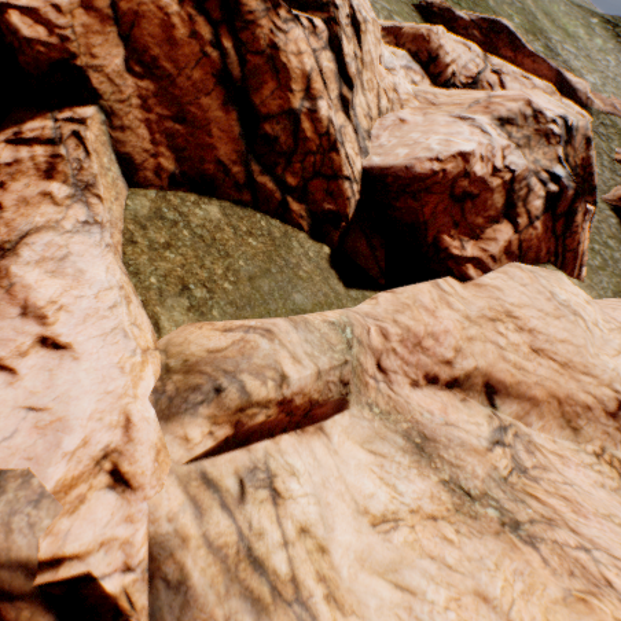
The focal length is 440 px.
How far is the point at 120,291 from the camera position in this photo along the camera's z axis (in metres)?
11.6

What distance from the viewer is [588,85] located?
41.8 m

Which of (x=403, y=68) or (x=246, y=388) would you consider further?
(x=403, y=68)

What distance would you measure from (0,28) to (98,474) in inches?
551

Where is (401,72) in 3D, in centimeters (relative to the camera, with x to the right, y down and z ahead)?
(531, -1400, 2436)

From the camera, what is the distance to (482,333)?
16.5 m

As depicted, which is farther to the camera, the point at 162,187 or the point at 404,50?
the point at 404,50

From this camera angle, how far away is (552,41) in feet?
144

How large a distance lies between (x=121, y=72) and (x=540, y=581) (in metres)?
18.2

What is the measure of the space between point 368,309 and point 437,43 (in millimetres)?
20420

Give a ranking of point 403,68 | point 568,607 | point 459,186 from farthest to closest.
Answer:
1. point 403,68
2. point 459,186
3. point 568,607

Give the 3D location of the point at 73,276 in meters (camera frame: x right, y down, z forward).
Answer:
(-6.29, -0.95, 11.38)

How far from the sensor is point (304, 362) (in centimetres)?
1200

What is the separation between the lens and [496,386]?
52.6 feet

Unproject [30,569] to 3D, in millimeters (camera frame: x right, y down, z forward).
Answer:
(-4610, 4182, 7616)

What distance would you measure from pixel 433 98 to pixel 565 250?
426 inches

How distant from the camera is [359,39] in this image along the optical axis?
61.3ft

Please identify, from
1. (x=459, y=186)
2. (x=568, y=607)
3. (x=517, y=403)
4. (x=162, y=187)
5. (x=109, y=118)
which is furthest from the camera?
(x=459, y=186)

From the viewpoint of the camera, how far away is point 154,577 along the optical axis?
8390mm

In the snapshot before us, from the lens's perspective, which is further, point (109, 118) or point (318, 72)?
point (318, 72)

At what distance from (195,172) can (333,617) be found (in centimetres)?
1324

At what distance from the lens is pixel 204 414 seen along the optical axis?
10246 mm

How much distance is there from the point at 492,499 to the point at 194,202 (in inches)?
508
